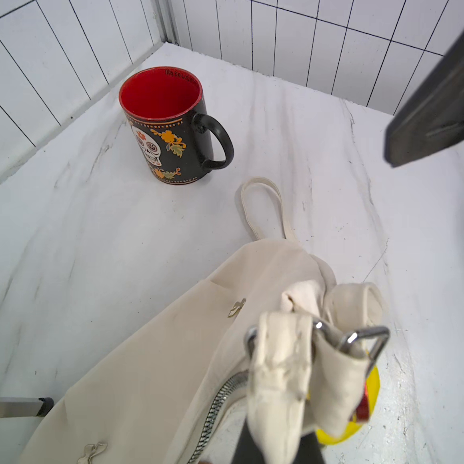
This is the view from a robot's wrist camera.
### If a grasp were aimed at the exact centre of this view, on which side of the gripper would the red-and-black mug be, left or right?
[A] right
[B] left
B

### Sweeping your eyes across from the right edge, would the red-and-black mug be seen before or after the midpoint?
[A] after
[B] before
A

